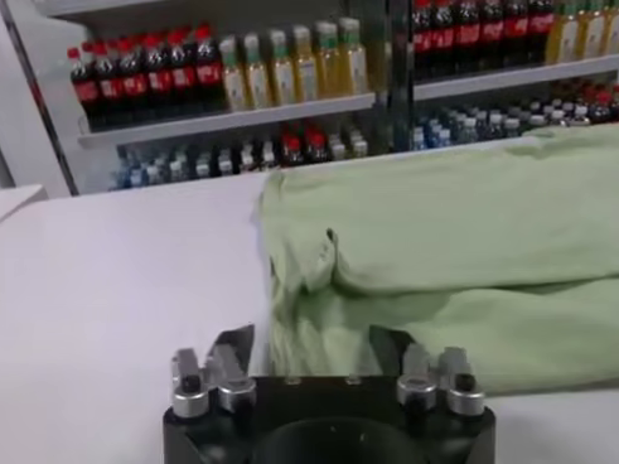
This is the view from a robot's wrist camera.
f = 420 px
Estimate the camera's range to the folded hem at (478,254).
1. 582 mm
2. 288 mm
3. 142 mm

2. 288 mm

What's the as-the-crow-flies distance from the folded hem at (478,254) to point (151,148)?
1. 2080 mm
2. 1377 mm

2. 1377 mm

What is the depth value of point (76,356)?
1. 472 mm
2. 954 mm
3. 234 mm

3. 234 mm

